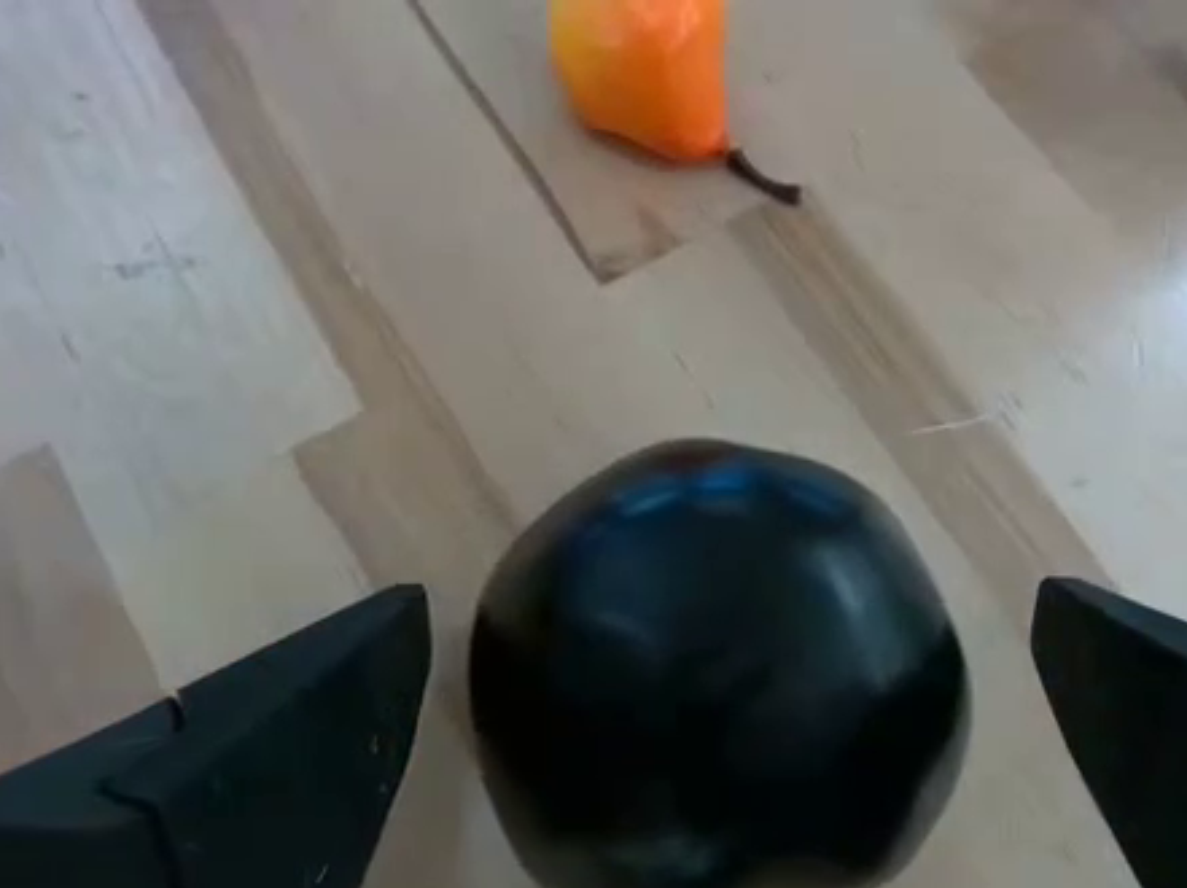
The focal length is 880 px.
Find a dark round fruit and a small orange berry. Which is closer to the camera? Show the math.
Dark round fruit: pixel (717, 684), depth: about 8.2 cm
Small orange berry: pixel (641, 65), depth: about 14.1 cm
Compare the depths: 8.2 < 14.1
Answer: dark round fruit
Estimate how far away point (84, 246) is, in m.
0.145
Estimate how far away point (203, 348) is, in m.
0.141
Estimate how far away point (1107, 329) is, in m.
0.155
